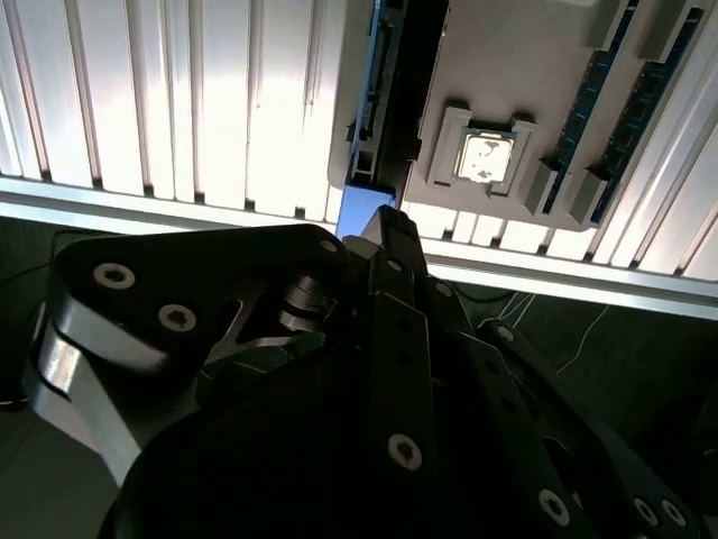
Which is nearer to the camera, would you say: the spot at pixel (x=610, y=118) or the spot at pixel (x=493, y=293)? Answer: the spot at pixel (x=610, y=118)
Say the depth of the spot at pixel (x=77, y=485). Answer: 136.1 centimeters
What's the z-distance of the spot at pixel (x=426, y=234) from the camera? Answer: 35.9 centimeters
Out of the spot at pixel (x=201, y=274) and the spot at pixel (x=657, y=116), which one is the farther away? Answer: the spot at pixel (x=657, y=116)
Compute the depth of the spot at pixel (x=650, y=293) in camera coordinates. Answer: 37.9 centimeters
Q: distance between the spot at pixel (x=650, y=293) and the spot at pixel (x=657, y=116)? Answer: 15.3 centimeters
